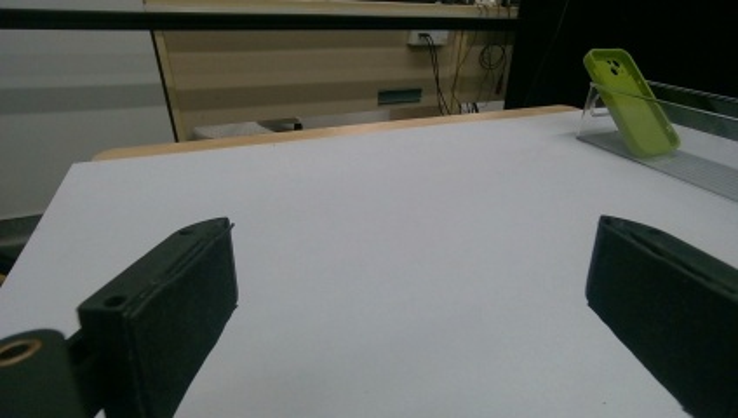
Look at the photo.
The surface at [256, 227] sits 29.3 centimetres from the camera.
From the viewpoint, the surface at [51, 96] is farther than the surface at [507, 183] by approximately 76.1 centimetres.
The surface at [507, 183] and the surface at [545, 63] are 123.0 centimetres apart.
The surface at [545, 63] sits 137.7 centimetres from the camera.
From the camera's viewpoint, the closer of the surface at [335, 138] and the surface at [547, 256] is the surface at [547, 256].
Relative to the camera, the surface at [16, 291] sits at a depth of 22.2 centimetres.
